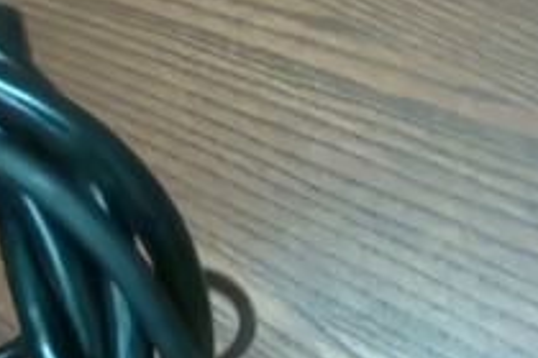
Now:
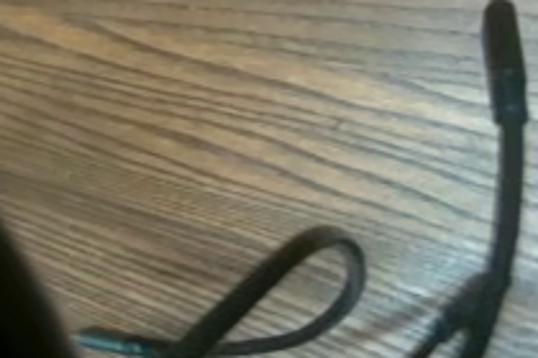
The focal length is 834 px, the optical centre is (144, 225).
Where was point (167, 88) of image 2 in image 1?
hidden
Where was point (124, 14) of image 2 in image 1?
hidden
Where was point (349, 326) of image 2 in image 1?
out of view
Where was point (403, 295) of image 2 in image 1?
out of view
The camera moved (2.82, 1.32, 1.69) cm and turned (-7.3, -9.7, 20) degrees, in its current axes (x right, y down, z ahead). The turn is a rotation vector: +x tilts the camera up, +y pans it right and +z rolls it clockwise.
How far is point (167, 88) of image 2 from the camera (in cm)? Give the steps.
Same point in image 1: hidden, so can't triangulate
Depth: about 34.0 cm
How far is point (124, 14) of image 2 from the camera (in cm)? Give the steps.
Same point in image 1: hidden, so can't triangulate
Depth: about 35.3 cm
